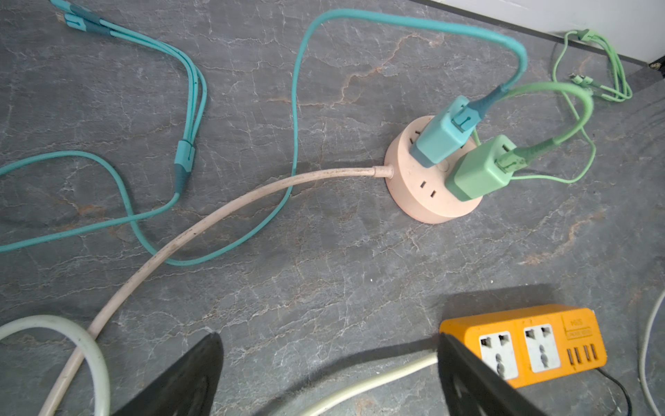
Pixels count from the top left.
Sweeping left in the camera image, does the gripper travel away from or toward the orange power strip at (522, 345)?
away from

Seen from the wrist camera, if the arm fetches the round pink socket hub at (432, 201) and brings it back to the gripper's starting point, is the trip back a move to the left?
yes

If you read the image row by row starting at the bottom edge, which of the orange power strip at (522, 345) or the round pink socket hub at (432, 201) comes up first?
the orange power strip

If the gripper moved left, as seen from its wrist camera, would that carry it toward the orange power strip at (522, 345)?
no

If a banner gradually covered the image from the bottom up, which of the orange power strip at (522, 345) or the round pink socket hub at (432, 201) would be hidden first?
the orange power strip

